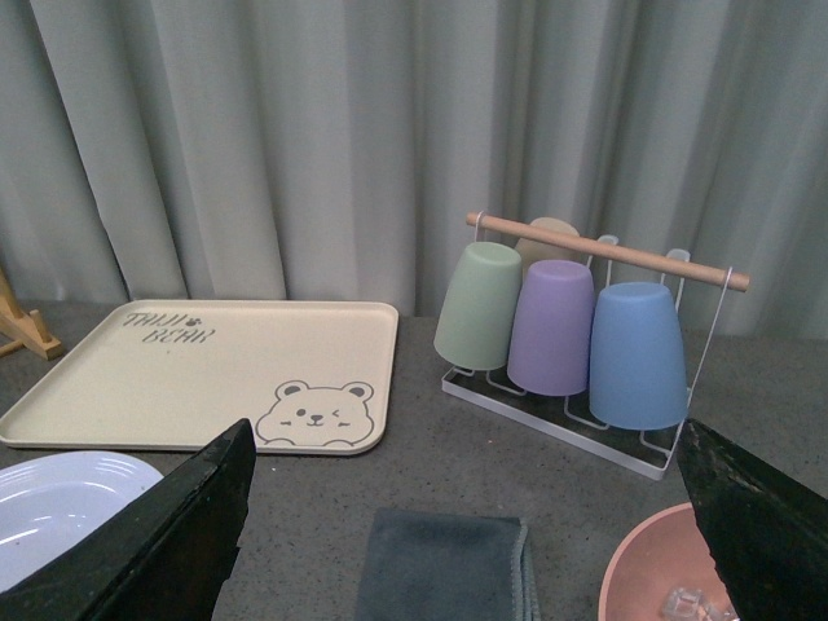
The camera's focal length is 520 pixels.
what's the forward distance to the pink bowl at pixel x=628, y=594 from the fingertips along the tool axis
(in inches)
3.7 inches or so.
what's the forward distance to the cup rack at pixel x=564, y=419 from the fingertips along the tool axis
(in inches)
11.9 inches or so.
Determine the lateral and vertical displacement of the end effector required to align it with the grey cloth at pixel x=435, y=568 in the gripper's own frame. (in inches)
Move 0.2 inches to the right and 10.5 inches down.
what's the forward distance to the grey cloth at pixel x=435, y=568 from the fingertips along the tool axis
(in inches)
5.9 inches or so.
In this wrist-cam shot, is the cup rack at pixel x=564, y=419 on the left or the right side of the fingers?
That's right.
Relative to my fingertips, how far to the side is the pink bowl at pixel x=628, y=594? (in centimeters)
From here, 11.1 centimeters to the right.
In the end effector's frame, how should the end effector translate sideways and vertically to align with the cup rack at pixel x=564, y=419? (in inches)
The sideways and vertical offset from the gripper's axis to the cup rack at pixel x=564, y=419 is 5.3 inches to the right and 10.3 inches down.
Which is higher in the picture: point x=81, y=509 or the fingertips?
In the picture, the fingertips appear higher than point x=81, y=509.
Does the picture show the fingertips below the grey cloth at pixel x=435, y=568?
No.
